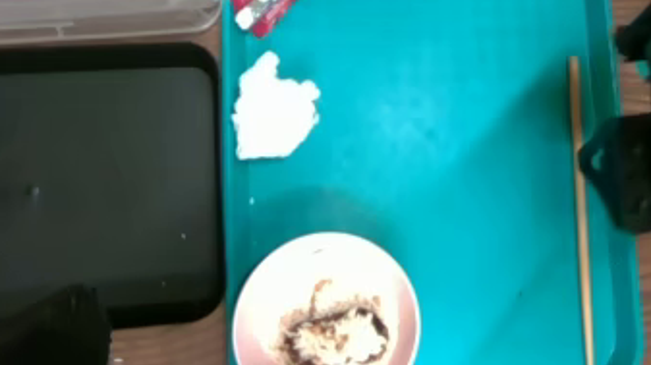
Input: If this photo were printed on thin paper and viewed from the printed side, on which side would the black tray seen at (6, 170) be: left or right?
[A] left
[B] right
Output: [A] left
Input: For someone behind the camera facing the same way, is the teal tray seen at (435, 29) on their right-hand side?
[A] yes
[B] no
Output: [A] yes
